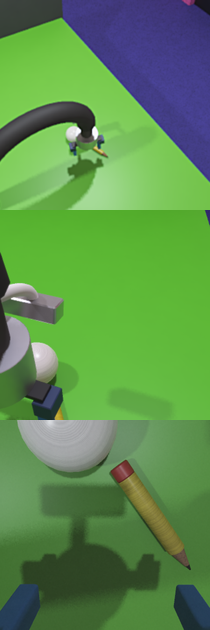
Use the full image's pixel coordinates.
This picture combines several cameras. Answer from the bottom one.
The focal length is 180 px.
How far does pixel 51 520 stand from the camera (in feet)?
0.592

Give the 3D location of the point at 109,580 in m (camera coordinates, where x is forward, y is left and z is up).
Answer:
(0.201, -0.005, -0.060)

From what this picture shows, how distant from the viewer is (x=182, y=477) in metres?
0.168

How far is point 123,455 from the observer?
162 millimetres

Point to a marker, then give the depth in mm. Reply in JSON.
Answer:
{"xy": [149, 511], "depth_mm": 160}

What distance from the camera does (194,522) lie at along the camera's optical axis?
182 millimetres

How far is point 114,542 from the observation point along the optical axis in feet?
0.617

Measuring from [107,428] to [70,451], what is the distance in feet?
0.088

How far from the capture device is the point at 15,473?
0.548 ft

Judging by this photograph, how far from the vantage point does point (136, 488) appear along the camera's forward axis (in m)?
0.154

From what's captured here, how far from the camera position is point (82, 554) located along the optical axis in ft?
0.629

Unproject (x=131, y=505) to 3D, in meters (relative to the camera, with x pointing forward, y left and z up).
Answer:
(0.176, -0.026, 0.019)
